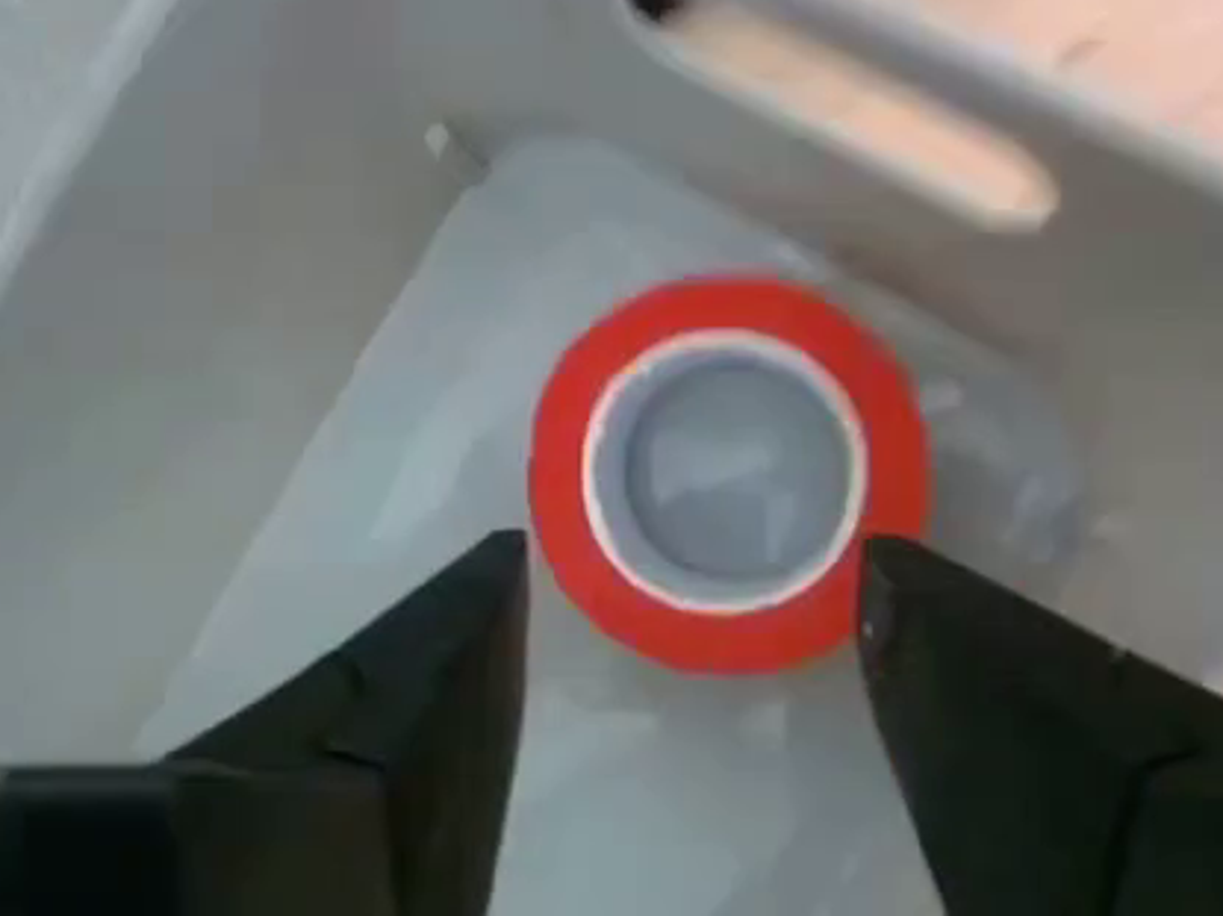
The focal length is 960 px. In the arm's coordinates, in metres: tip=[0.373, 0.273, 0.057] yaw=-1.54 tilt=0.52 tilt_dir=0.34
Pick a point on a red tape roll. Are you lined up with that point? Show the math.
Red tape roll: pixel (729, 469)
Where the gripper would land: (703, 556)
Offset right in the image ≈ 0.004 m
Offset up in the image ≈ 0.013 m
Image right, in the arm's axes = (cos(yaw), sin(yaw)) = (cos(-1.54), sin(-1.54)) = (0.031, -1.000)
Image up, in the arm's axes = (-sin(yaw), cos(yaw)) = (1.000, 0.031)
Move = offset right · image right + offset up · image up = 0.004 · (0.031, -1.000) + 0.013 · (1.000, 0.031) = (0.013, -0.004) m
Target = tip + move = (0.373, 0.273) + (0.013, -0.004) = (0.386, 0.269) m
Length of the move = √(0.013² + (-0.004)²) = 0.014 m
Lined up (within 0.02 m)? 0.014 < 0.02, so yes
